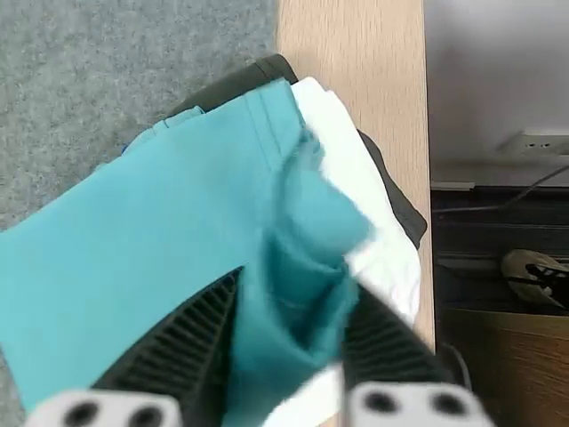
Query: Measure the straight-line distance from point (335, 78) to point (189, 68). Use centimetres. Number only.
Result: 10.3
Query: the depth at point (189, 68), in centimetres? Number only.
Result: 28.7
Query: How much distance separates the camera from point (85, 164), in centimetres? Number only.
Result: 28.7
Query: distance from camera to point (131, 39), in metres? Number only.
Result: 0.295
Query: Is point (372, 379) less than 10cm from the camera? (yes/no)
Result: yes
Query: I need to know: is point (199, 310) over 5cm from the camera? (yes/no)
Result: yes
